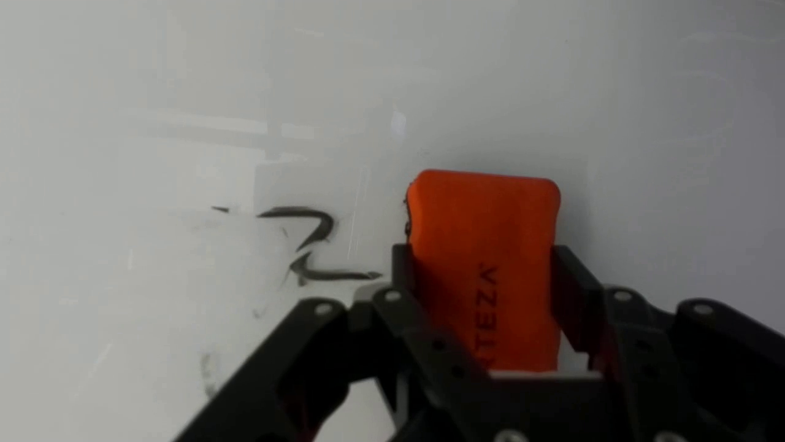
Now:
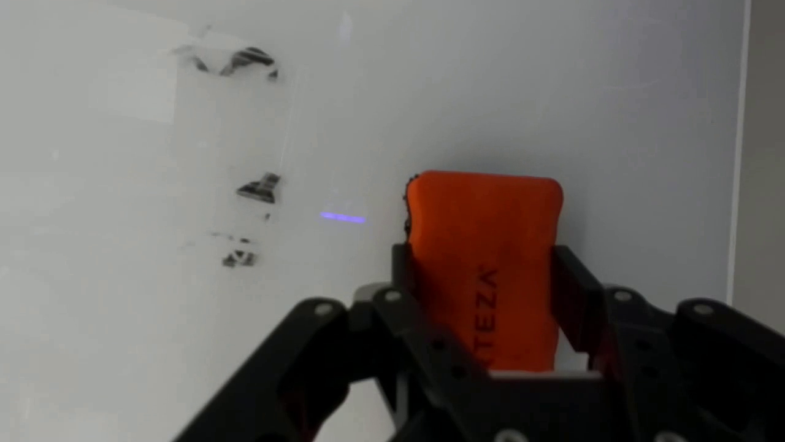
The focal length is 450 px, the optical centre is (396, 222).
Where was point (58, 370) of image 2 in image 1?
out of view
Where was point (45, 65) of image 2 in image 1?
hidden
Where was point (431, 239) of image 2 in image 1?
moved
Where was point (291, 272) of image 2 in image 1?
out of view
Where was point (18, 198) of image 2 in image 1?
out of view
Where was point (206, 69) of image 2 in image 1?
hidden
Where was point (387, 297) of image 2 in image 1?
on the gripper
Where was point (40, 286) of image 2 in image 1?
out of view
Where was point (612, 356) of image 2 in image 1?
on the gripper
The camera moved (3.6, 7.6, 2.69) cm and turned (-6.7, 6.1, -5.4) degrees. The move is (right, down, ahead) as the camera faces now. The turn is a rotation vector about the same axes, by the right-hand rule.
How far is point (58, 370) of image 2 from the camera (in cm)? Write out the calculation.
Same point in image 1: out of view, so can't triangulate
Depth: about 14.0 cm
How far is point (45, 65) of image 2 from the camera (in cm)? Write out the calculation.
Same point in image 1: hidden, so can't triangulate
Depth: about 13.3 cm
